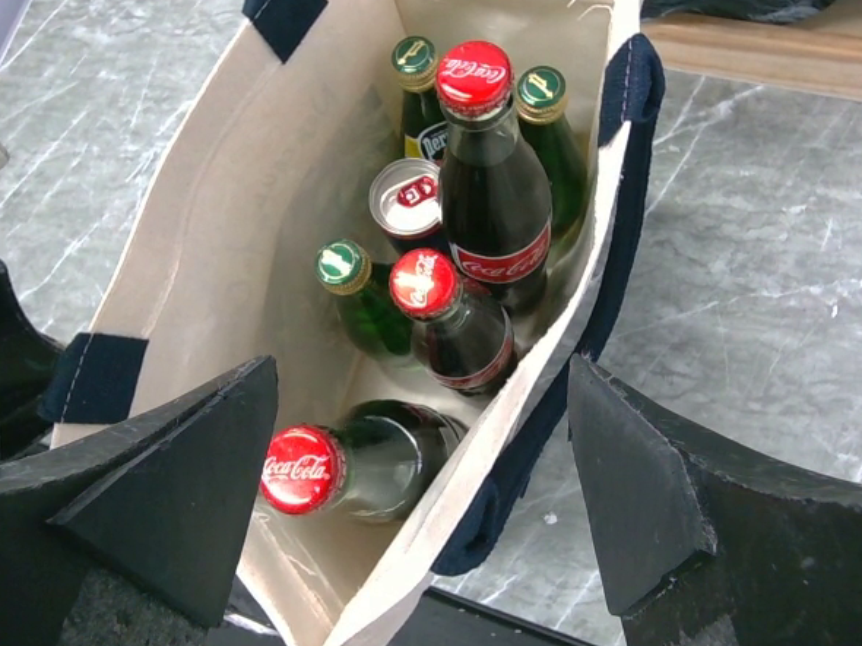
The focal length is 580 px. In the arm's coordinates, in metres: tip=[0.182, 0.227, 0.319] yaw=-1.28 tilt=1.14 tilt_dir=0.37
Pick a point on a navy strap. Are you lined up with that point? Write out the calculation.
Navy strap: pixel (634, 79)
Spot straight below the gripper: (510, 427)
Offset right in the image ≈ 0.069 m
Offset up in the image ≈ 0.116 m
Image right, in the arm's axes = (cos(yaw), sin(yaw)) = (cos(-1.28), sin(-1.28)) = (0.287, -0.958)
Image up, in the arm's axes = (-sin(yaw), cos(yaw)) = (0.958, 0.287)
Move = offset right · image right + offset up · image up = 0.069 · (0.287, -0.958) + 0.116 · (0.958, 0.287) = (0.131, -0.033) m
New position = tip + move = (0.182, 0.227) + (0.131, -0.033) = (0.313, 0.194) m
Length of the move = √(0.131² + (-0.033)²) = 0.135 m
Lined up (within 0.02 m)? 0.135 ≥ 0.02, so no
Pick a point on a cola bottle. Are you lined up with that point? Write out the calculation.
Cola bottle: pixel (494, 189)
Spot straight below the gripper: (510, 427)
Offset right in the image ≈ 0.012 m (as if seen from straight overhead; perspective puts the point's pixel left of the landing spot)
Offset up in the image ≈ 0.093 m
Image right, in the arm's axes = (cos(yaw), sin(yaw)) = (cos(-1.28), sin(-1.28)) = (0.287, -0.958)
Image up, in the arm's axes = (-sin(yaw), cos(yaw)) = (0.958, 0.287)
Move = offset right · image right + offset up · image up = 0.012 · (0.287, -0.958) + 0.093 · (0.958, 0.287) = (0.093, 0.015) m
New position = tip + move = (0.182, 0.227) + (0.093, 0.015) = (0.275, 0.242) m
Length of the move = √(0.093² + 0.015²) = 0.094 m
Lined up (within 0.02 m)? 0.094 ≥ 0.02, so no
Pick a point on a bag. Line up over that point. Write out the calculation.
Bag: pixel (287, 136)
Spot straight below the gripper: (510, 427)
Offset right in the image ≈ -0.103 m
Offset up in the image ≈ 0.148 m
Image right, in the arm's axes = (cos(yaw), sin(yaw)) = (cos(-1.28), sin(-1.28)) = (0.287, -0.958)
Image up, in the arm's axes = (-sin(yaw), cos(yaw)) = (0.958, 0.287)
Move = offset right · image right + offset up · image up = -0.103 · (0.287, -0.958) + 0.148 · (0.958, 0.287) = (0.112, 0.141) m
New position = tip + move = (0.182, 0.227) + (0.112, 0.141) = (0.294, 0.368) m
Length of the move = √(0.112² + 0.141²) = 0.180 m
Lined up to begin with (within 0.02 m)? 0.180 ≥ 0.02, so no
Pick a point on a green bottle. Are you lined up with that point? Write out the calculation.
Green bottle: pixel (414, 56)
Spot straight below the gripper: (510, 427)
Offset right in the image ≈ -0.034 m
Offset up in the image ≈ 0.195 m
Image right, in the arm's axes = (cos(yaw), sin(yaw)) = (cos(-1.28), sin(-1.28)) = (0.287, -0.958)
Image up, in the arm's axes = (-sin(yaw), cos(yaw)) = (0.958, 0.287)
Move = offset right · image right + offset up · image up = -0.034 · (0.287, -0.958) + 0.195 · (0.958, 0.287) = (0.177, 0.089) m
New position = tip + move = (0.182, 0.227) + (0.177, 0.089) = (0.359, 0.316) m
Length of the move = √(0.177² + 0.089²) = 0.198 m
Lined up (within 0.02 m)? 0.198 ≥ 0.02, so no
